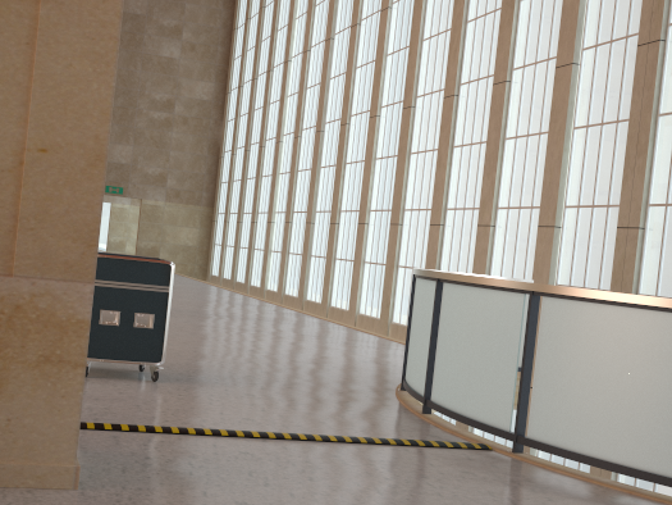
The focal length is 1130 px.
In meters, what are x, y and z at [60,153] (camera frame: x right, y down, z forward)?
(-1.90, -0.68, 7.94)

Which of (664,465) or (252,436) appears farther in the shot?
(252,436)

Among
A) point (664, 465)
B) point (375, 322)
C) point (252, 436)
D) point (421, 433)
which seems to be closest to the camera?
point (664, 465)

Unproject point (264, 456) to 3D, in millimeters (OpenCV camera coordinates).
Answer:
(-630, 1802, 9983)

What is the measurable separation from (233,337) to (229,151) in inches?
1541

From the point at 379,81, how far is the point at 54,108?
29400 millimetres

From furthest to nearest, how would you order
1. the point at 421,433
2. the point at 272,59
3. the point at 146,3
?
the point at 146,3, the point at 272,59, the point at 421,433

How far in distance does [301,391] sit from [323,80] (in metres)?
29.8

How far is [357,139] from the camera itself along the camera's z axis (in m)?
38.9

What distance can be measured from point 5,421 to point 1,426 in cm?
4

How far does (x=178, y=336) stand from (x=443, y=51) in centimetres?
1413

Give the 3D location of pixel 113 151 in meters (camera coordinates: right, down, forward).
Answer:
(-11.85, -5.34, 61.13)

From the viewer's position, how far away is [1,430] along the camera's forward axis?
789 centimetres

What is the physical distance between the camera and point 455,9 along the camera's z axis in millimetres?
31025

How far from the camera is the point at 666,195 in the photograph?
803 inches

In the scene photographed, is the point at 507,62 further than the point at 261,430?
Yes

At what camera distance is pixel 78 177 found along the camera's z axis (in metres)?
7.98

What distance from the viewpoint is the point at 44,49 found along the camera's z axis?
7900 mm

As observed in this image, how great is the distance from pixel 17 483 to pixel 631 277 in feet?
49.9

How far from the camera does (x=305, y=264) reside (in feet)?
142

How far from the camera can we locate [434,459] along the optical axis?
10733 mm

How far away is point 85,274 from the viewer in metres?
8.01
